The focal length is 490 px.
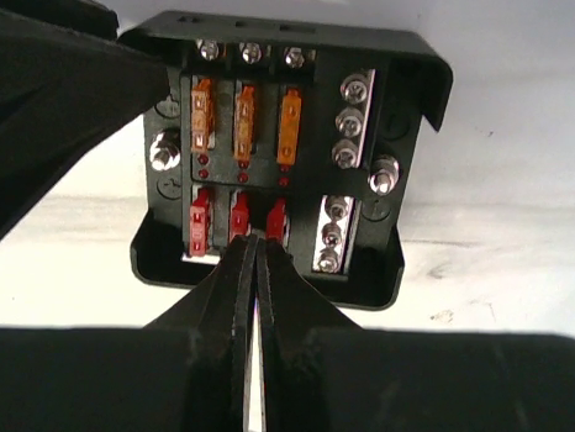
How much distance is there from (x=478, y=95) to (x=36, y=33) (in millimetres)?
127

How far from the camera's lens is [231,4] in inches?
5.62

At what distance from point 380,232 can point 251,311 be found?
0.07 meters

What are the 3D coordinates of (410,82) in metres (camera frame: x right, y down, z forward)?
(0.033, -0.037, 0.132)

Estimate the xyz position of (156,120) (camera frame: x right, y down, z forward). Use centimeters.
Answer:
(-4.0, -2.9, 14.4)

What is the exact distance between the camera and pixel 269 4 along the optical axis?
0.14 metres

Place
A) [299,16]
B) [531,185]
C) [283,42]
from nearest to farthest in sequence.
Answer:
[283,42] → [299,16] → [531,185]

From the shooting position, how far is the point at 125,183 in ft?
0.58

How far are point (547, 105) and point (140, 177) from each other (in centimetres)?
14.0

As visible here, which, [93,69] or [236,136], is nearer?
[93,69]

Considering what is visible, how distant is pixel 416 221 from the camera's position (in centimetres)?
18.1

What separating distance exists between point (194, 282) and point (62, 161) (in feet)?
0.19

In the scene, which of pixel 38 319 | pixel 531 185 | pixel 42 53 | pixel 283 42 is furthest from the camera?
pixel 38 319

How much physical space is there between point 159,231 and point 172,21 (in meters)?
0.07

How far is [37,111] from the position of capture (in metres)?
0.10

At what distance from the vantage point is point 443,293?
0.20 metres

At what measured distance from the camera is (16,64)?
9.0cm

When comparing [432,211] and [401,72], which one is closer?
[401,72]

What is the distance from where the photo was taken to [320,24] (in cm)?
14.2

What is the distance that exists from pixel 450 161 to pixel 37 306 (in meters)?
0.18

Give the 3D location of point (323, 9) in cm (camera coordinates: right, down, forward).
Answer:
(1.1, -6.2, 14.3)

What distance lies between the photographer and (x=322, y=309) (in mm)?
90
